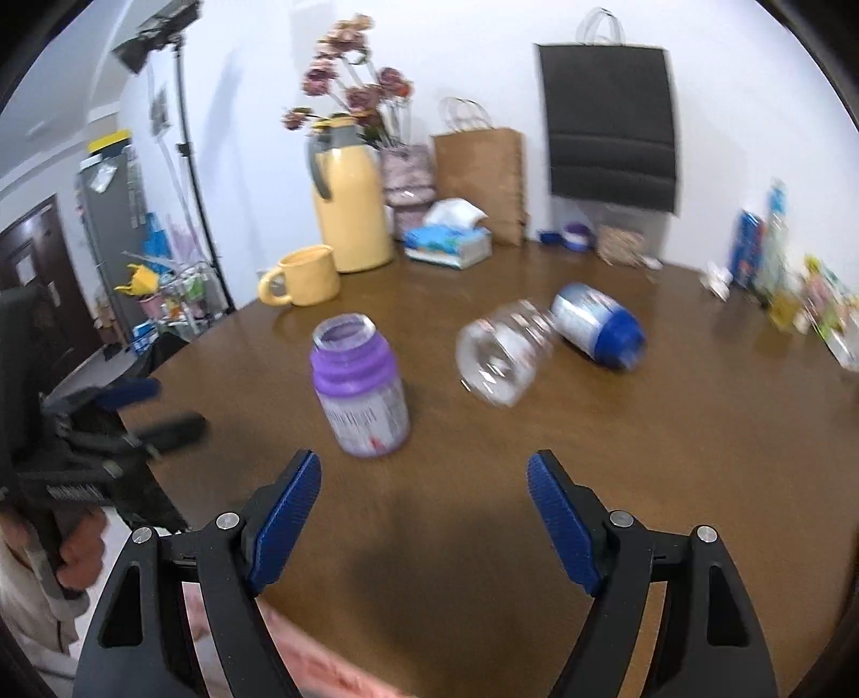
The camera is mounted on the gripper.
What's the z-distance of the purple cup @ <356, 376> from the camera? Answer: 21.1 centimetres.
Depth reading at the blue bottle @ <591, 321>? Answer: 28.7 centimetres.
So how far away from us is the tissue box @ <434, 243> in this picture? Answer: 57.0 centimetres.
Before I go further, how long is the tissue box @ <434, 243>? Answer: 16.6 centimetres.
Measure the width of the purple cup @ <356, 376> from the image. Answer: 5.9 centimetres.
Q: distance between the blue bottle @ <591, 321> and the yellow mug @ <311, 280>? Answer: 40.8 centimetres.
